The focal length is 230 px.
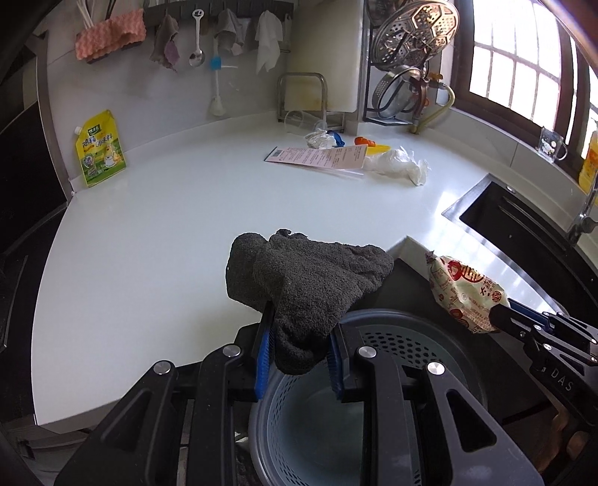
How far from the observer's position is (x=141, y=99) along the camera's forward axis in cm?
38.5

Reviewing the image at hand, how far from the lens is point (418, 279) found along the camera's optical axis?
293 mm

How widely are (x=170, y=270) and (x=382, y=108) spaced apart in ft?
1.91

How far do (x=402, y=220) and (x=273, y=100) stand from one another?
595 mm

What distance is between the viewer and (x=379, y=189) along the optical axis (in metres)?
0.33

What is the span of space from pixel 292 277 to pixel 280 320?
0.02 metres

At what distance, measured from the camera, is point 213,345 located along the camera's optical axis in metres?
0.15

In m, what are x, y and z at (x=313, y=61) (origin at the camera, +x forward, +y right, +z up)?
(0.456, 0.039, 0.503)

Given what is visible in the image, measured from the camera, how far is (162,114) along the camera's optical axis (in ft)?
1.48

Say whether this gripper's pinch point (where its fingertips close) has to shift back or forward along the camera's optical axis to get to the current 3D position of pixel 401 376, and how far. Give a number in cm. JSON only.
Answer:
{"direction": "back", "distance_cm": 6.4}

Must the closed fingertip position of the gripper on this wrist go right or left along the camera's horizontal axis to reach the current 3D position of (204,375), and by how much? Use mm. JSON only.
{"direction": "left", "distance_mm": 31}

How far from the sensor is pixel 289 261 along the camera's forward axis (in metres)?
0.12

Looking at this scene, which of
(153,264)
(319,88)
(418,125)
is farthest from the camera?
(418,125)

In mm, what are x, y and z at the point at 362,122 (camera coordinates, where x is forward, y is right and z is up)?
(536, 172, 347)

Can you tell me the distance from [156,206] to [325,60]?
51.5 cm

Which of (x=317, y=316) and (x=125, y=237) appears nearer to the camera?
(x=317, y=316)

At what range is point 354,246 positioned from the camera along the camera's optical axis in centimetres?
15.9

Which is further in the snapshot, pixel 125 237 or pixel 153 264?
pixel 125 237

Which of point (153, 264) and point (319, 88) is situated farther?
point (319, 88)

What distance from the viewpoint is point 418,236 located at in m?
0.25

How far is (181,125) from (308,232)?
1.739 feet

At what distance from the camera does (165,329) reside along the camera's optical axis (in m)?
0.16

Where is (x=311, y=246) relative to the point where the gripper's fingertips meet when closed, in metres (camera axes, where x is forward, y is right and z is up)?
(0.020, 0.008, 0.037)

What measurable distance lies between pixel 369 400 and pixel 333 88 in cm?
58.4

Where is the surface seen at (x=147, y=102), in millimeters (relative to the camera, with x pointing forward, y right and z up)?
(401, -394, 383)

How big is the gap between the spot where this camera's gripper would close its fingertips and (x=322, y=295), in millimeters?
30

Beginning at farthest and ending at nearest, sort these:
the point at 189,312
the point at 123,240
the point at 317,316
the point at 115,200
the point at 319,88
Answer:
the point at 319,88, the point at 115,200, the point at 123,240, the point at 189,312, the point at 317,316
